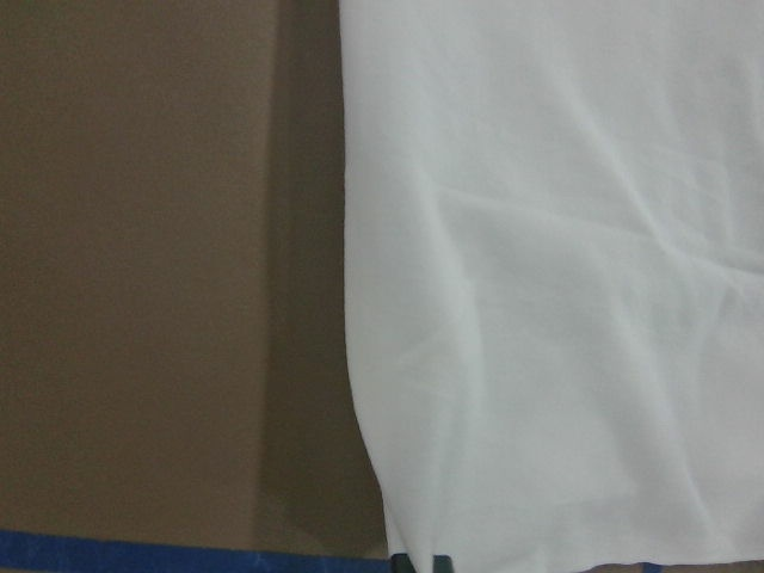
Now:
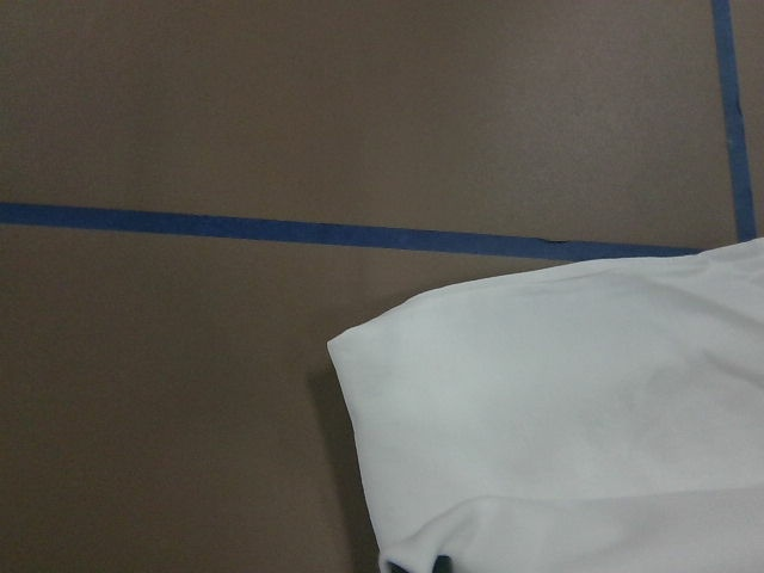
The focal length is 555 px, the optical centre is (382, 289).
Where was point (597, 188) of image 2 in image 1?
out of view
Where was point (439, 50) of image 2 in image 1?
out of view
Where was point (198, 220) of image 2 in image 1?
out of view
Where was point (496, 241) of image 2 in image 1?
out of view
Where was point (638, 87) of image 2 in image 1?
out of view
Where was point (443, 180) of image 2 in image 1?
out of view
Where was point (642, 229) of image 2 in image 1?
out of view
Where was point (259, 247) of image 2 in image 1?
out of view
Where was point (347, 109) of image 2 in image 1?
out of view
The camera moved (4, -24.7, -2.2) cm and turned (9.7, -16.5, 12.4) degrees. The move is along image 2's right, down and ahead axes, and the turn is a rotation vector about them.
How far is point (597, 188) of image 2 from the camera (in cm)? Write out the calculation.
Same point in image 1: out of view, so can't triangulate
Estimated depth ≈ 27.0 cm
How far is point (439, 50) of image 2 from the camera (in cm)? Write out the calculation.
Same point in image 1: out of view, so can't triangulate
Estimated depth ≈ 28.2 cm
